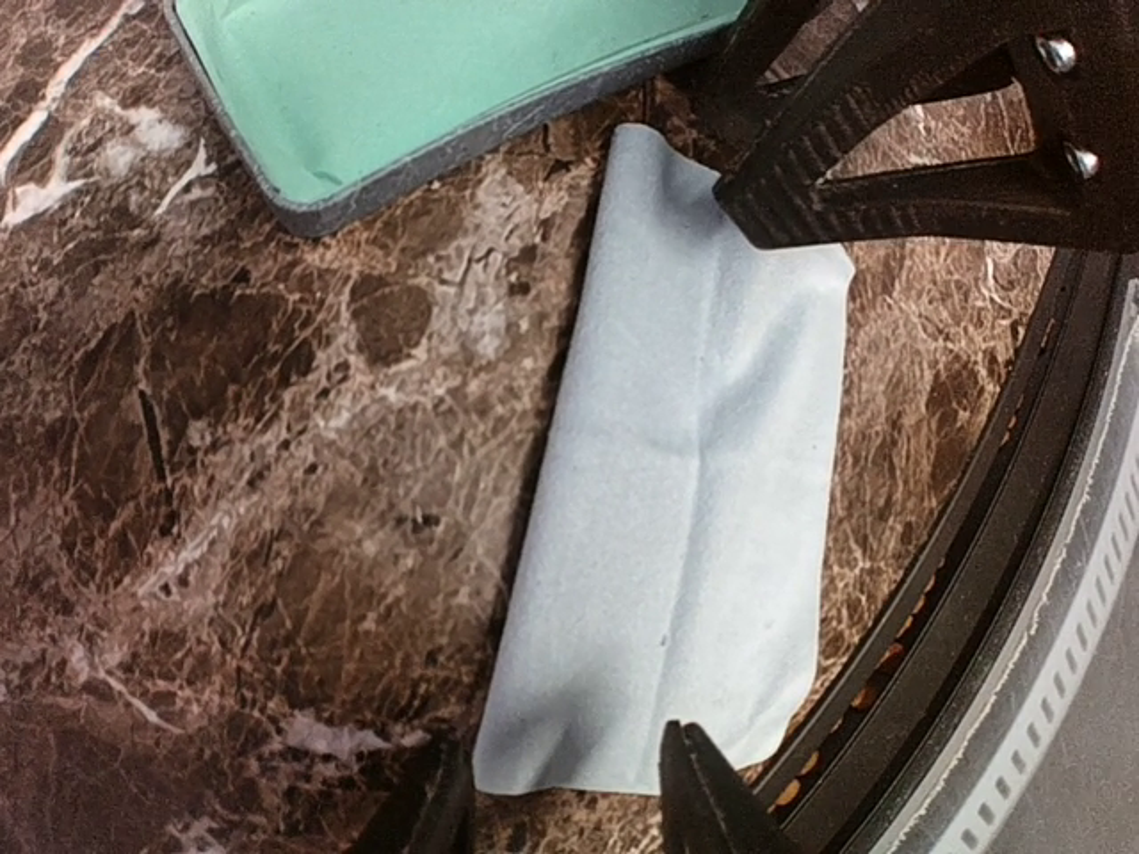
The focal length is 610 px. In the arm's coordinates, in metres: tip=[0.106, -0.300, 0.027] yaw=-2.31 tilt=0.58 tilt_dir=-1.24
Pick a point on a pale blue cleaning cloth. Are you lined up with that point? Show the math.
Pale blue cleaning cloth: at (666, 596)
Spot straight below the gripper: (542, 719)
Error right in the picture ≈ 0.027 m
Error up in the picture ≈ 0.022 m
Picture right, in the arm's axes = (cos(yaw), sin(yaw)) = (cos(-2.31), sin(-2.31)) = (-0.674, -0.739)
Picture up, in the arm's axes = (-sin(yaw), cos(yaw)) = (0.739, -0.674)
Move = error right · picture right + error up · picture up = 0.027 · (-0.674, -0.739) + 0.022 · (0.739, -0.674) = (-0.002, -0.035) m
New position = tip + move = (0.106, -0.300) + (-0.002, -0.035) = (0.104, -0.335) m
Length of the move = √((-0.002)² + (-0.035)²) = 0.035 m
Lined up (within 0.02 m)? 0.035 ≥ 0.02, so no
